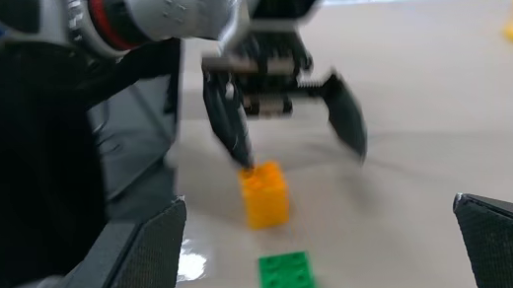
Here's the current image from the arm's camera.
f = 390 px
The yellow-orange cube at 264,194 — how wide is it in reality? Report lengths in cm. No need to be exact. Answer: 3 cm
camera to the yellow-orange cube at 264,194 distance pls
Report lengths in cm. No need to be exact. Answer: 27 cm
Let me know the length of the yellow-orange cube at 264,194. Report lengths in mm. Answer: 49 mm
